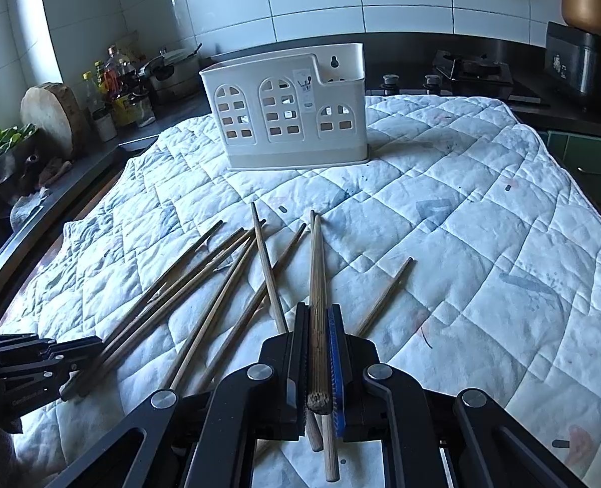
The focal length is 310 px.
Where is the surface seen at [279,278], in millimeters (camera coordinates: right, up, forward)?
(-17, -28, 250)

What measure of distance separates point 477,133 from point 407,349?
1.219 feet

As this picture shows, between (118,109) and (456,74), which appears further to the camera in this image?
(118,109)

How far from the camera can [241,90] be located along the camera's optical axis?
0.32m

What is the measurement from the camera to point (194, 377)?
0.19m

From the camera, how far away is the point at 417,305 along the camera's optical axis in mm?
209

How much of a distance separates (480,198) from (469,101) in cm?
33.7

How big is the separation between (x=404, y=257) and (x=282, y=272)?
0.10m

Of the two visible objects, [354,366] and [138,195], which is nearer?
[354,366]

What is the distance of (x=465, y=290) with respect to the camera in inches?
8.21

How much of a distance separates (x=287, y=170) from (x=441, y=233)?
0.695 feet

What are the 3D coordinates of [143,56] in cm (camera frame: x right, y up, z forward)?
(-68.4, 79.8, 102.1)

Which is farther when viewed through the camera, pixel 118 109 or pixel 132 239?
pixel 118 109

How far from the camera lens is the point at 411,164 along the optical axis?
350 mm

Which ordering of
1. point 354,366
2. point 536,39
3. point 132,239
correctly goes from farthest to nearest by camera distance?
point 536,39
point 132,239
point 354,366

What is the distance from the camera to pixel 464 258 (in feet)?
0.76

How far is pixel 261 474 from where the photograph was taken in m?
0.14

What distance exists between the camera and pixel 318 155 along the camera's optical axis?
369mm

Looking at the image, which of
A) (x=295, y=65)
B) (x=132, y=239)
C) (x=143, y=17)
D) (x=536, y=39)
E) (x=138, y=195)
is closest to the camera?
(x=295, y=65)

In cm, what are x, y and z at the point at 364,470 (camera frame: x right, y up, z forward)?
(3.3, -12.4, 13.3)

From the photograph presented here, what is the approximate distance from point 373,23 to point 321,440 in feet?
3.84

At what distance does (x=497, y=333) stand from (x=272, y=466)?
0.555ft

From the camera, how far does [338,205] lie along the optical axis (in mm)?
312
